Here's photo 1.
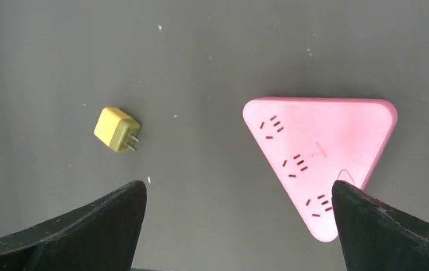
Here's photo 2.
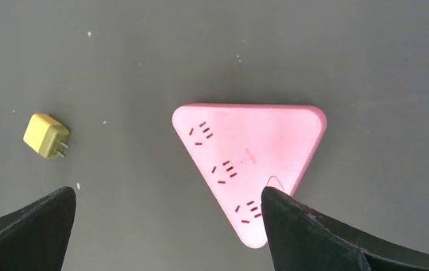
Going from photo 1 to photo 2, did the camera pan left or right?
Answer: right
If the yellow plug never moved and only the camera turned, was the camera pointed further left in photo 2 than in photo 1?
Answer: no
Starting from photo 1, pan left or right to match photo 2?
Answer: right
